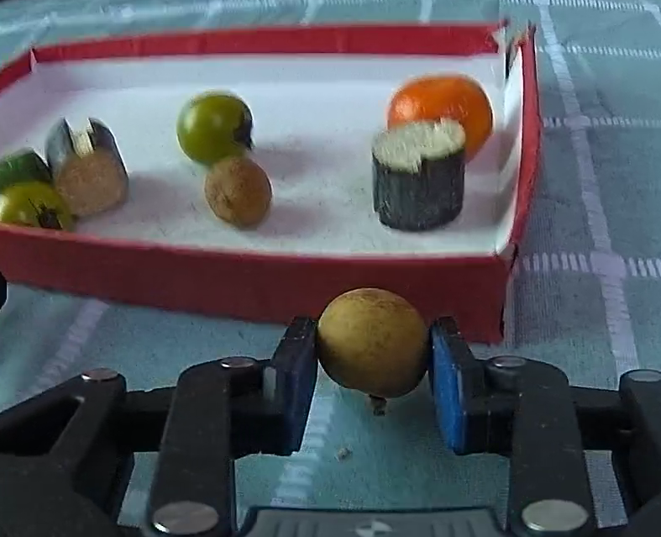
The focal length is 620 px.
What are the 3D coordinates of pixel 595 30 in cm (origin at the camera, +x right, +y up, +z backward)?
(18.2, 16.0, -38.2)

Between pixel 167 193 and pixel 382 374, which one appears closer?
pixel 382 374

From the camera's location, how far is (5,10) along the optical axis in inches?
25.23

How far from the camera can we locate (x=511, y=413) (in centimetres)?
9.2

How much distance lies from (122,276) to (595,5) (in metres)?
0.405

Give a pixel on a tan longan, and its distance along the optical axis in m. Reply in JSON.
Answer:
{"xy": [373, 339], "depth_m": 0.133}

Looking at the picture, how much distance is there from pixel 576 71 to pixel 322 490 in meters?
0.284

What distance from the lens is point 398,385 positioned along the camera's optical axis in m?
0.135

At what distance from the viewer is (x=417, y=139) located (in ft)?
0.725

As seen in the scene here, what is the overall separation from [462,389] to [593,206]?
0.162 m

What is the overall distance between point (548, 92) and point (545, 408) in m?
0.270

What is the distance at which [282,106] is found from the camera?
0.324 meters

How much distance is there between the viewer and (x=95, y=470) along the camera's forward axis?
7.5 cm

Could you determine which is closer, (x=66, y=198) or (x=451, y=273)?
(x=451, y=273)

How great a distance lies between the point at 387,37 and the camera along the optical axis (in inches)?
12.55

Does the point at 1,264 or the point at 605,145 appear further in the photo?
the point at 605,145

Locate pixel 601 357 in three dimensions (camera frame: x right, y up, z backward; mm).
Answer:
(80, -28, -175)

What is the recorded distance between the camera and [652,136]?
0.876 ft
